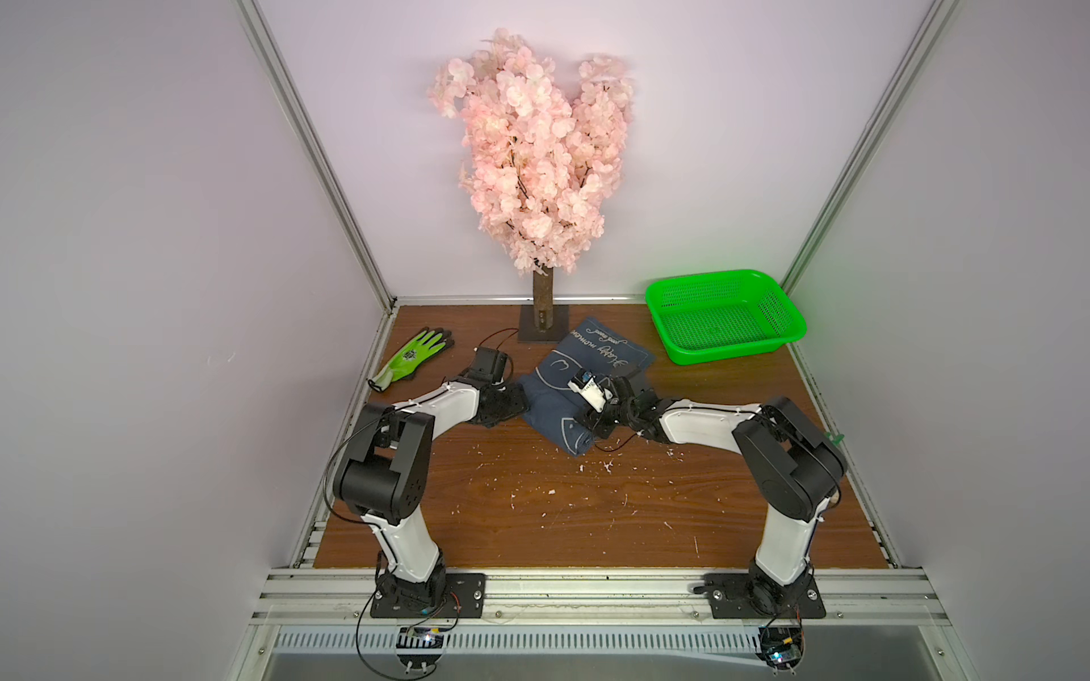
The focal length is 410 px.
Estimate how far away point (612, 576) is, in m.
0.781
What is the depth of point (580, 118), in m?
0.771
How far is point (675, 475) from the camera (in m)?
0.896
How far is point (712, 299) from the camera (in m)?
1.211
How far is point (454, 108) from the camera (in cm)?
70.5
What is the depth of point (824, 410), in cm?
104.8
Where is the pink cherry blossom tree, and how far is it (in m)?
(537, 153), 0.680 m
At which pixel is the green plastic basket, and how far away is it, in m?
(726, 315), 1.186 m
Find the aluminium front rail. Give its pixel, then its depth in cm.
(537, 596), 76.1 cm
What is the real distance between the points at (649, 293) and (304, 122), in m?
0.885
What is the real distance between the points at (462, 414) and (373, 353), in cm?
63.1
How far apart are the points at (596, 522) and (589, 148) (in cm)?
74.5
